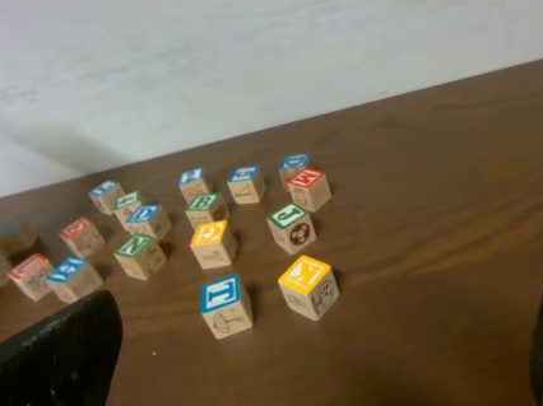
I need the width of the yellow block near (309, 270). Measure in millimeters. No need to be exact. I'd put it at 28 millimeters.
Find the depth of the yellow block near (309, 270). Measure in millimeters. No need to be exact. Close to 303 millimeters.
